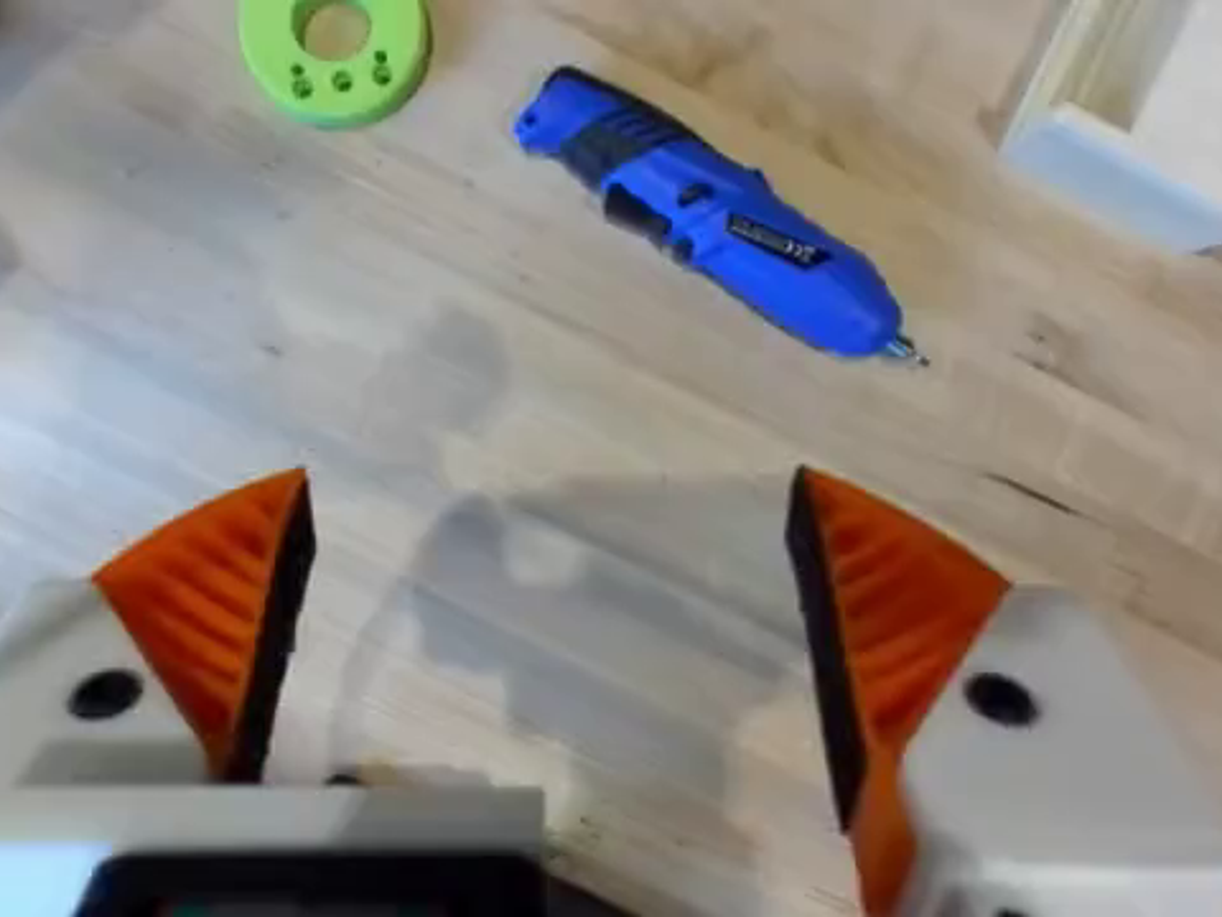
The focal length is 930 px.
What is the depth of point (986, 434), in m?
0.473
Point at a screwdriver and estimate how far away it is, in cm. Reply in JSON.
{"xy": [711, 210], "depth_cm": 42.8}
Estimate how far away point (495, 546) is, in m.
0.462
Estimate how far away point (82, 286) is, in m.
0.456
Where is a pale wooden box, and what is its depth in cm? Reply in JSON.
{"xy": [1169, 115], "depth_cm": 42.8}
